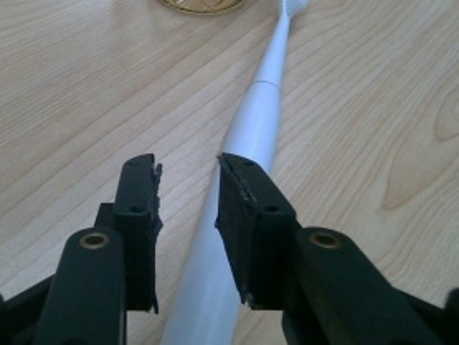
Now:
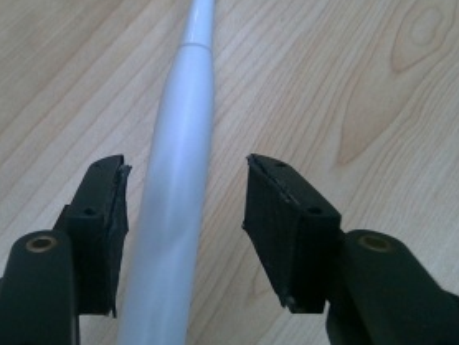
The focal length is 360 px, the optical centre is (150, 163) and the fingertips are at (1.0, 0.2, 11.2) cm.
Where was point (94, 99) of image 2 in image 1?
[170, 116]
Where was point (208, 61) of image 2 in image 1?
[277, 98]
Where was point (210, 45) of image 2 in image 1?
[279, 86]
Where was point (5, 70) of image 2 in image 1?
[98, 79]
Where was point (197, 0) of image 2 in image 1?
[271, 50]
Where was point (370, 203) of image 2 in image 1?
[413, 249]
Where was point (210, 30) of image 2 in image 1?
[281, 74]
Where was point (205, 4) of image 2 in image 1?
[278, 53]
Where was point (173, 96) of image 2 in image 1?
[244, 120]
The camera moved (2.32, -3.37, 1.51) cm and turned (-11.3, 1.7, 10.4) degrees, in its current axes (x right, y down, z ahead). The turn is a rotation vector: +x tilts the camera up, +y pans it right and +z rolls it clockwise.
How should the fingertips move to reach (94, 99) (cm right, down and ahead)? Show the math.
Same point in image 1: (170, 116)
Lens distortion: small
With the camera's turn undone = (170, 116) rotated by (11.3, -1.7, -10.4) degrees = (144, 39)
Disparity in y = 39 - 99 = -60 px
Pixels from centre = 39 - 163 = -124 px
Depth = (focal length * move down - pixels from centre * move ahead) / disparity = (360 * (-3.37) - (-124) * 1.51) / (-60) = (-1213.2 - (-187.24)) / (-60) = -1025.96 / (-60) = 17.1 cm
Right of the camera = (x - centre x) * depth / focal length = (94 - 150) * 17.1 / 360 = -2.7 cm
Down from the camera = (y - centre y) * depth / focal length = (99 - 163) * 17.1 / 360 = -3.0 cm
Offset = (right, down, depth) - fingertips = (-2.7, -3.0, 17.1) - (1.0, 0.2, 11.2) = (-3.7, -3.2, 5.9) cm
Between the fingers? no
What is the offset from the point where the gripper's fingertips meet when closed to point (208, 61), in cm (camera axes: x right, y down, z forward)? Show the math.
Same point in image 1: (277, 98)
Lens distortion: small
With the camera's turn undone = (277, 98) rotated by (11.3, -1.7, -10.4) degrees = (252, 0)
Disparity in y = 0 - 61 = -61 px
Pixels from centre = 0 - 163 = -163 px
Depth = (focal length * move down - pixels from centre * move ahead) / disparity = (360 * (-3.37) - (-163) * 1.51) / (-61) = (-1213.2 - (-246.13)) / (-61) = -967.07 / (-61) = 15.9 cm
Right of the camera = (x - centre x) * depth / focal length = (208 - 150) * 15.9 / 360 = 2.6 cm
Down from the camera = (y - centre y) * depth / focal length = (61 - 163) * 15.9 / 360 = -4.5 cm
Offset = (right, down, depth) - fingertips = (2.6, -4.5, 15.9) - (1.0, 0.2, 11.2) = (1.6, -4.7, 4.7) cm
Between the fingers? no
